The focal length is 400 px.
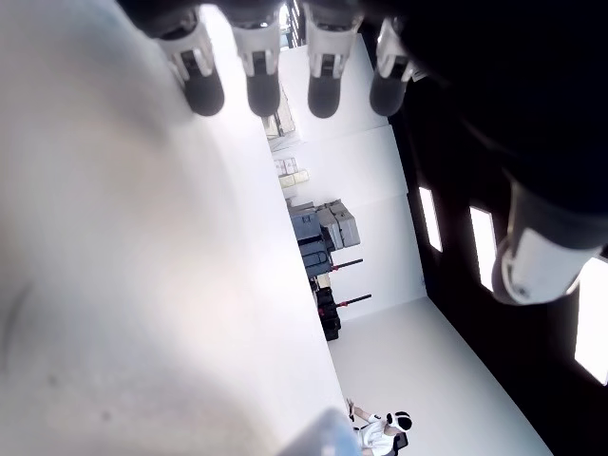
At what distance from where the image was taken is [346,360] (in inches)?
132.49

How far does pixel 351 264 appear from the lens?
148.87 inches

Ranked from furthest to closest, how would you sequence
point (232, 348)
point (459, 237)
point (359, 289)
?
point (359, 289)
point (459, 237)
point (232, 348)

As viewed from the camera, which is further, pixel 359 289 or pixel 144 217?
pixel 359 289

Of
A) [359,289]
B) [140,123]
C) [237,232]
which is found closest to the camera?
[140,123]

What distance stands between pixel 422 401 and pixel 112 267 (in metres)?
3.246

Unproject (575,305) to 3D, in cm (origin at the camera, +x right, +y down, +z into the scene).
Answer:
(170.8, 43.6, 196.9)

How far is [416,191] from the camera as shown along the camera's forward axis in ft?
11.787

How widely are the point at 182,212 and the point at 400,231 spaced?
3747mm

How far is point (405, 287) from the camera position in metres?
3.939

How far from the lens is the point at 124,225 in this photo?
7.0cm

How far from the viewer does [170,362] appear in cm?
7.3

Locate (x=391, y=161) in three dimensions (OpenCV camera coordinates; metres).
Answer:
(0.815, -0.674, 3.526)

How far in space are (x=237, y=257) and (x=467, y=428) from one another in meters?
3.055

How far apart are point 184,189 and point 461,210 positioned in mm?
3185

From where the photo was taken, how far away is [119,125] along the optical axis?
7.5 cm

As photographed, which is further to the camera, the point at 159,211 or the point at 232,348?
the point at 232,348

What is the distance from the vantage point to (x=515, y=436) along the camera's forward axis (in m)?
2.337

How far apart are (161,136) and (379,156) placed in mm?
3546

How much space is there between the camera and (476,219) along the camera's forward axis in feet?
9.219

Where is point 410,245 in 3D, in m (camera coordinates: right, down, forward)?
(1.057, 0.095, 3.789)

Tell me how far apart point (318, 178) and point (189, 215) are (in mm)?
3431

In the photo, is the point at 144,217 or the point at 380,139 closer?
the point at 144,217
